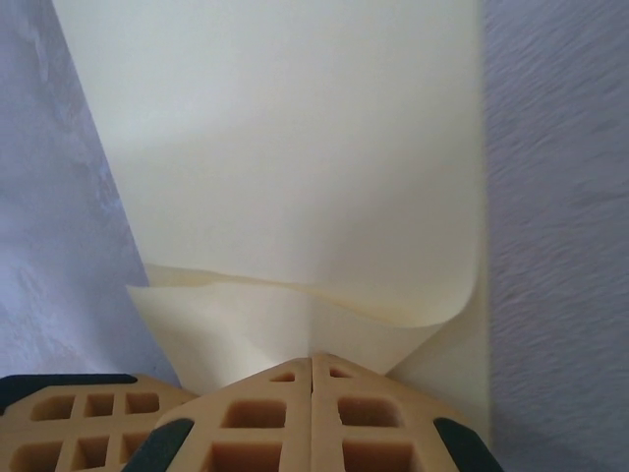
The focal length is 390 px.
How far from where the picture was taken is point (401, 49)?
0.06 m

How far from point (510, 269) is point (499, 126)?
0.02m

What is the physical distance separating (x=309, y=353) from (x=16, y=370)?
317 mm

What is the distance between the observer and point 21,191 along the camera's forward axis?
0.17m

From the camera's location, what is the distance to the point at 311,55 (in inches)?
2.66

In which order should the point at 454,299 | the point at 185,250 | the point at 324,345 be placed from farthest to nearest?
1. the point at 185,250
2. the point at 324,345
3. the point at 454,299

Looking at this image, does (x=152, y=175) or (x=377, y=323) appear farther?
(x=152, y=175)

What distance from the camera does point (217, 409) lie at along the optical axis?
2.61 inches

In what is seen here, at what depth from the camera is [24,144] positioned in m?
0.15

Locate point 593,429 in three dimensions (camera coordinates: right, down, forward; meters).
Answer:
(0.045, 0.031, 0.061)

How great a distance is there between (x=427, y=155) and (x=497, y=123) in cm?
1.1

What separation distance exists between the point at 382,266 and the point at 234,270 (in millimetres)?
43

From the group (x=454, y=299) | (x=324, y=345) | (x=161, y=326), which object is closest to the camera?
(x=454, y=299)

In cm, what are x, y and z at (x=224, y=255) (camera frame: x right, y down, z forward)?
(-2.3, 0.6, 10.0)

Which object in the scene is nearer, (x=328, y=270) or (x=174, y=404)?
(x=328, y=270)

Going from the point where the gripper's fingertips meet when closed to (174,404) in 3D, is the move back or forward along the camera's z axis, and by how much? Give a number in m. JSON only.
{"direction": "forward", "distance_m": 0.030}

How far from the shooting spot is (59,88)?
121 mm

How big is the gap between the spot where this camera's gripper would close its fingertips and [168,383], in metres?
0.07

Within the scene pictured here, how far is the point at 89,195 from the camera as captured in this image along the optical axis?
13.3cm

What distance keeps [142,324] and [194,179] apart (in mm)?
74

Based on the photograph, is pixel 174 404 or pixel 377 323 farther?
pixel 174 404

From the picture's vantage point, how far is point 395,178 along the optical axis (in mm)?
66

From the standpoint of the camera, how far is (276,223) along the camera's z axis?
8.5 cm

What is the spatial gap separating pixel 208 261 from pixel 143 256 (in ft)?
0.11

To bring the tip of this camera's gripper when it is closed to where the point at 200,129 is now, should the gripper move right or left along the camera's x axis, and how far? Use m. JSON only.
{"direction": "left", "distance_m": 0.027}

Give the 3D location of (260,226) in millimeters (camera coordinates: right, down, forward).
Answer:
(-12, -2, 88)

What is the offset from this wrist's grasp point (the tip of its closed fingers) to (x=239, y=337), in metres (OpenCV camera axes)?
(-0.021, -0.005, 0.015)
